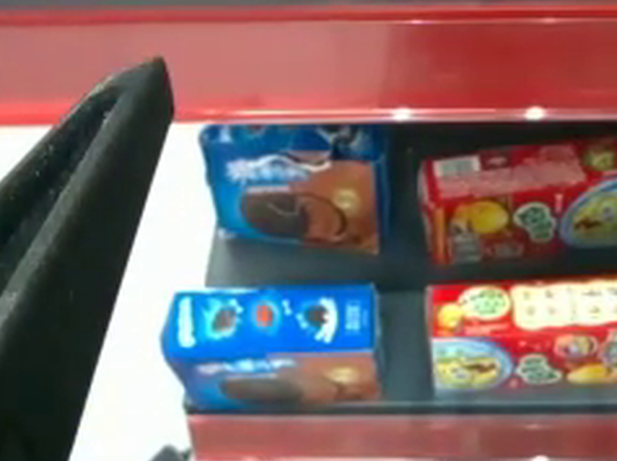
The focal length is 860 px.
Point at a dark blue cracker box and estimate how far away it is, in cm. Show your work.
Position in the image: (268, 345)
Edge pixels: (164, 353), (377, 344)
Apparent size = √((377 − 164)² + (353 − 344)²) = 213 px
Physical size ≈ 12.9 cm
Distance = focal length × physical size / apparent size = 860 × 12.9 / 213 = 52.1 cm
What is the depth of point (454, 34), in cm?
26.5
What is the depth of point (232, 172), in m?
0.60
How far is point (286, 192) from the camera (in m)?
0.60
